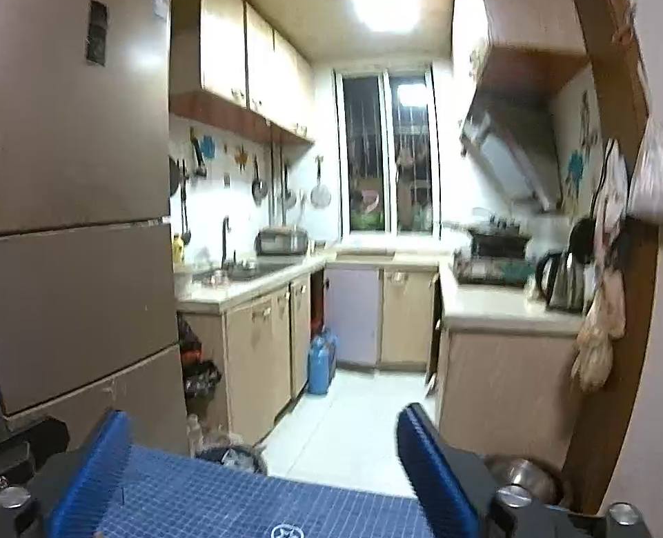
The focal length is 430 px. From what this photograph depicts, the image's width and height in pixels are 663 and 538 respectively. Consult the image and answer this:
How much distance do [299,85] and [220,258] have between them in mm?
1381

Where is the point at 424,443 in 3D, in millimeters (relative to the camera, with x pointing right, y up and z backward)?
(26, -46, -106)

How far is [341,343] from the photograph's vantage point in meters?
2.960

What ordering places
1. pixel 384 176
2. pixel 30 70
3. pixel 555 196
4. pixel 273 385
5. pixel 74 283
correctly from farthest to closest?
pixel 384 176 > pixel 273 385 > pixel 555 196 > pixel 74 283 > pixel 30 70

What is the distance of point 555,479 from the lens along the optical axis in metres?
1.152

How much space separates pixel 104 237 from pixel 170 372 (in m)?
0.435

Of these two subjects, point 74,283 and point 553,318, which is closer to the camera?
point 74,283

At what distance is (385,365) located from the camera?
2913 mm

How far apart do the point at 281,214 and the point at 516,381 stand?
2449 millimetres

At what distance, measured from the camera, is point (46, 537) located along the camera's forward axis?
5.7cm

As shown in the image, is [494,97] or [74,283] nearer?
[74,283]

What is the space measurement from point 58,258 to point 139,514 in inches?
21.18

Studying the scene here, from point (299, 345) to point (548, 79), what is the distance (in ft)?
6.143

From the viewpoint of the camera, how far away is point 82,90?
0.749 metres

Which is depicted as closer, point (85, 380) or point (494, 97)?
point (85, 380)

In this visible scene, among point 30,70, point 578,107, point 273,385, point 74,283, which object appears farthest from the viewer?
point 273,385

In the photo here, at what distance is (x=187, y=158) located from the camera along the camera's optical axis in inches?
87.36

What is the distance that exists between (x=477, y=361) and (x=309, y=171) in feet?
7.687

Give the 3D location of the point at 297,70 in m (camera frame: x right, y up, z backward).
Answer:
(-0.200, 1.410, -2.779)

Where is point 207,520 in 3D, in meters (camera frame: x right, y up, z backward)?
(-0.151, -0.328, -0.467)

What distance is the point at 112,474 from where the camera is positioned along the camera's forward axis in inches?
3.77

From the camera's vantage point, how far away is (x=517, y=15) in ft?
3.747

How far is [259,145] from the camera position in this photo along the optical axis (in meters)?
3.102
